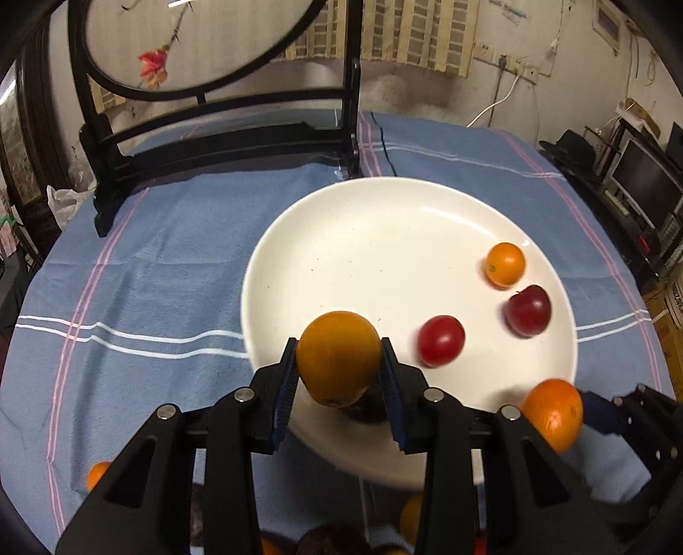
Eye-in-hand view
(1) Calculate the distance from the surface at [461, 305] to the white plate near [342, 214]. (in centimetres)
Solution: ~12.6cm
